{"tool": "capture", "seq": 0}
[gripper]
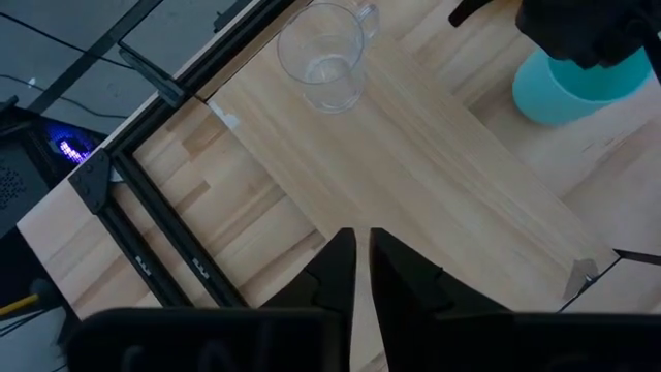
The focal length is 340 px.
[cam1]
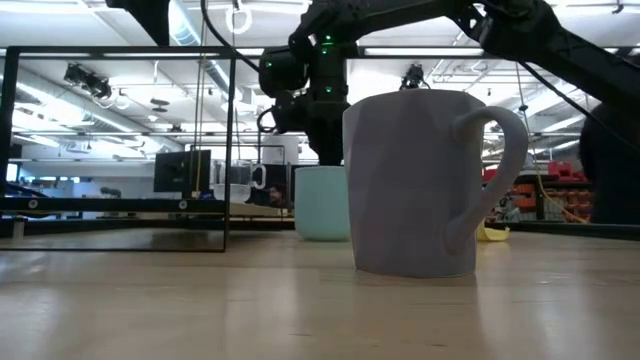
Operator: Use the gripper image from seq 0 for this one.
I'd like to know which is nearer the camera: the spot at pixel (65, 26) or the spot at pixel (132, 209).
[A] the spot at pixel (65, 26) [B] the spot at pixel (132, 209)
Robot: [B]
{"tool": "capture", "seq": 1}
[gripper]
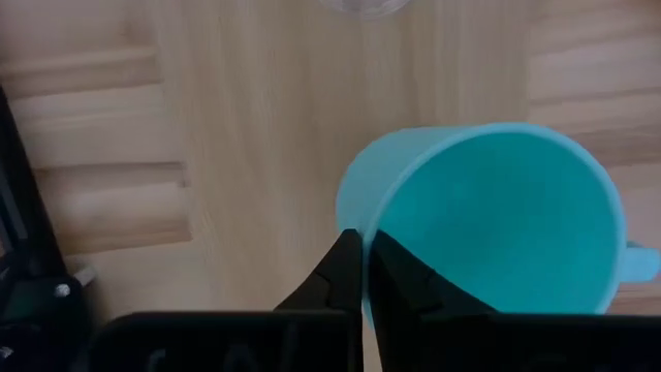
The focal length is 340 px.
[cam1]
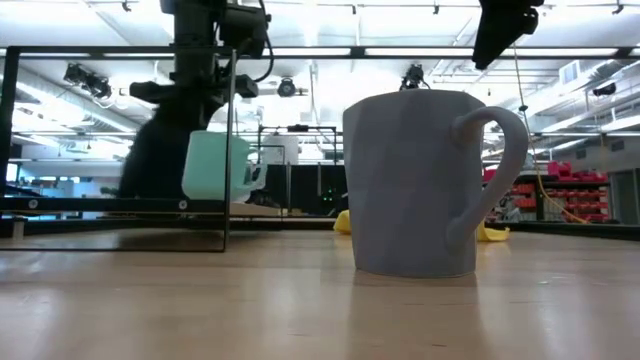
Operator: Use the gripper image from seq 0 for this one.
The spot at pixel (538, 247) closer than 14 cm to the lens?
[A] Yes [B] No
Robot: [B]
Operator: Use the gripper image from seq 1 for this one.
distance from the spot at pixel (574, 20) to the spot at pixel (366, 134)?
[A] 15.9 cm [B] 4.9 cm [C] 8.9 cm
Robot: [A]
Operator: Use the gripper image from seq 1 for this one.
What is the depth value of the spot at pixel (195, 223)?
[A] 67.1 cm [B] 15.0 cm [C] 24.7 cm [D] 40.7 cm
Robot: [C]
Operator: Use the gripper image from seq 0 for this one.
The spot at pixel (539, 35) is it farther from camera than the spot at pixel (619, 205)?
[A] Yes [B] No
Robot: [B]
